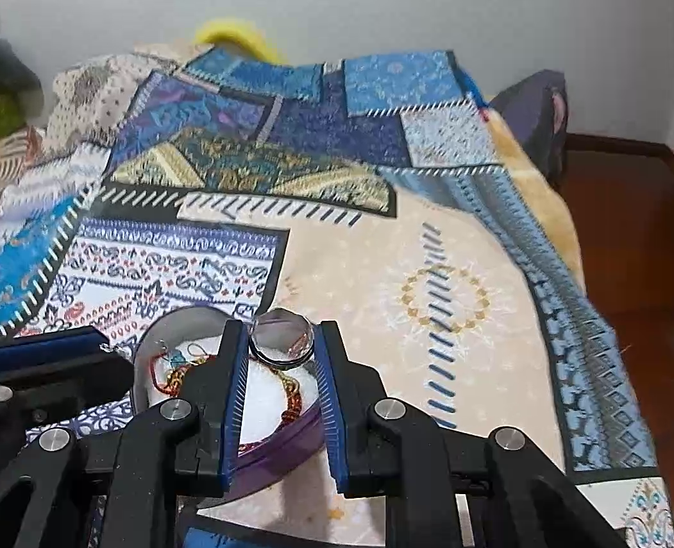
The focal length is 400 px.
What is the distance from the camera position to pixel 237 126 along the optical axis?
53.5 cm

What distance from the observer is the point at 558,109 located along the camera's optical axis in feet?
3.534

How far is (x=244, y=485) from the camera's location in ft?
0.486

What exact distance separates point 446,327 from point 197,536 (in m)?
0.165

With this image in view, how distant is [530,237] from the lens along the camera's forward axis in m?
0.354

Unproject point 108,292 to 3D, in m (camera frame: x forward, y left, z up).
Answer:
(0.240, 0.155, -0.016)

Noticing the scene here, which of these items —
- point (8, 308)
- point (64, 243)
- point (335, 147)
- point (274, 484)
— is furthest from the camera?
point (335, 147)

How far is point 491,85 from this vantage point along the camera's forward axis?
1.294 m

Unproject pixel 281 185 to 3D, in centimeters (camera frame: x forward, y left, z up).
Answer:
(29.7, 4.2, 6.8)

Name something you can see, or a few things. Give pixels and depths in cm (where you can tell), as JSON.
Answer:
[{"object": "quilt", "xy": [448, 274], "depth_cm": 24.6}, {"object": "heart-shaped tin", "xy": [287, 443], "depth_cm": 15.0}, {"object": "silver ring", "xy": [280, 339]}]

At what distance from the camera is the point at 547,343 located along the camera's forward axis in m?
0.206

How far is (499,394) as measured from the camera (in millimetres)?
183

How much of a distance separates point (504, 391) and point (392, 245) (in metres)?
0.126

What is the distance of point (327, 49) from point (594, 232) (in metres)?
1.127

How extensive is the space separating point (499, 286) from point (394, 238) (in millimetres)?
80

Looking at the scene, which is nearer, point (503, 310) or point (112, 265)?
point (503, 310)

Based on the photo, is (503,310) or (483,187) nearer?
(503,310)

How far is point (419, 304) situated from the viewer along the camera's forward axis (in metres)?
0.229
